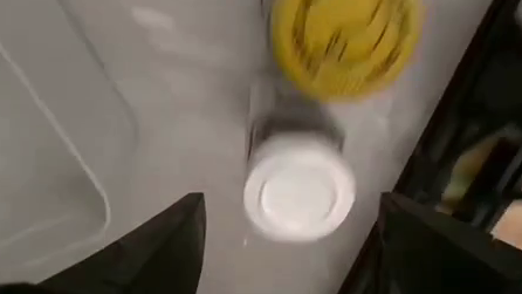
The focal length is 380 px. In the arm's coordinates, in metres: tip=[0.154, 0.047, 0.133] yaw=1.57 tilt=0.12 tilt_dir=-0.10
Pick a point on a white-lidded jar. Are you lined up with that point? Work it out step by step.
White-lidded jar: pixel (297, 187)
Spot straight below the gripper: (289, 143)
Offset right in the picture ~ 0.004 m
Offset up in the picture ~ -0.017 m
Picture right, in the arm's axes = (cos(yaw), sin(yaw)) = (cos(1.57), sin(1.57)) = (0.001, 1.000)
Picture up, in the arm's axes = (-sin(yaw), cos(yaw)) = (-1.000, 0.001)
Move = offset right * picture right + offset up * picture up = 0.004 * (0.001, 1.000) + (-0.017) * (-1.000, 0.001) = (0.017, 0.004) m
Target = tip + move = (0.154, 0.047) + (0.017, 0.004) = (0.171, 0.051) m
Length of the move = sqrt(0.017**2 + 0.004**2) = 0.017 m
Lined up (within 0.02 m)? 0.017 < 0.02, so yes
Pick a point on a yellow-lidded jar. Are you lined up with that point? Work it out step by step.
Yellow-lidded jar: pixel (345, 7)
Spot straight below the gripper: (289, 143)
Offset right in the picture ~ 0.016 m
Offset up in the picture ~ 0.050 m
Picture right, in the arm's axes = (cos(yaw), sin(yaw)) = (cos(1.57), sin(1.57)) = (0.001, 1.000)
Picture up, in the arm's axes = (-sin(yaw), cos(yaw)) = (-1.000, 0.001)
Move = offset right * picture right + offset up * picture up = 0.016 * (0.001, 1.000) + 0.050 * (-1.000, 0.001) = (-0.050, 0.016) m
Target = tip + move = (0.154, 0.047) + (-0.050, 0.016) = (0.104, 0.063) m
Length of the move = sqrt((-0.050)**2 + 0.016**2) = 0.052 m
Lined up (within 0.02 m)? 0.052 >= 0.02, so no
